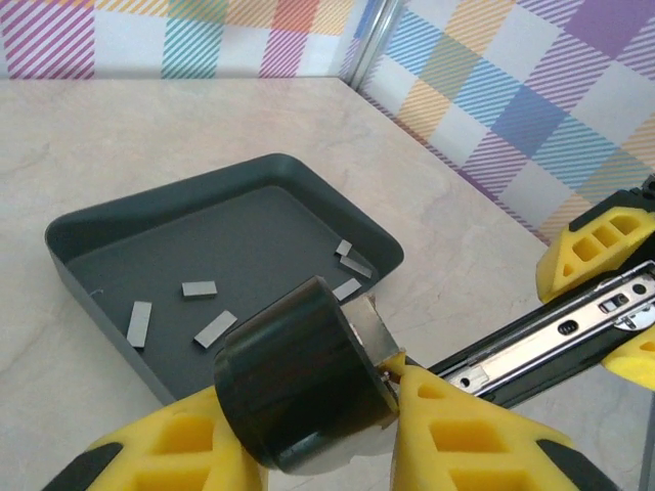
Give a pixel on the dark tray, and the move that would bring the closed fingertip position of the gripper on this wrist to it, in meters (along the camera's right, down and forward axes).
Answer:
[154, 205], offset (-0.145, -0.071, 0.251)

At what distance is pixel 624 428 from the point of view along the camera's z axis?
0.412 m

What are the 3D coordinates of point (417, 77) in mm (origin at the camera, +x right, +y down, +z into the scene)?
(185, -330, 777)

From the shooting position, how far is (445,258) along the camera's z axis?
1.662ft

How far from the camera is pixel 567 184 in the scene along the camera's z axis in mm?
654

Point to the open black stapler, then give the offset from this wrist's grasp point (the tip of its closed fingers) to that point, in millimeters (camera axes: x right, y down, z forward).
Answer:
(292, 385), offset (-6, -12, -26)

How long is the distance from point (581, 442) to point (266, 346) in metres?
0.432

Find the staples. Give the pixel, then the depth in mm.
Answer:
[200,291], 319 mm

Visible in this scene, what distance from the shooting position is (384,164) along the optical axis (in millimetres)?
623

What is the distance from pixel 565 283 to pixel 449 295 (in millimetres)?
266

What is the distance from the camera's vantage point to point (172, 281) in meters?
0.325

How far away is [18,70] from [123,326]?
35.0cm

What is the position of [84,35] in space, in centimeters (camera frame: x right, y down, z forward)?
(-27.2, -24.2, 45.5)

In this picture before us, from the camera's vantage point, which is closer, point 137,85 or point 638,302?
point 638,302

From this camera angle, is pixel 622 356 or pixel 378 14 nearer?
pixel 622 356

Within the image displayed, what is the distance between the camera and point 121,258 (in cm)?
32.3

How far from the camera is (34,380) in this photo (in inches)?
9.54

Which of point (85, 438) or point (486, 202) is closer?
point (85, 438)

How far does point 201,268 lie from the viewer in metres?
0.346

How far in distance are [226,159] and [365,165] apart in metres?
0.216
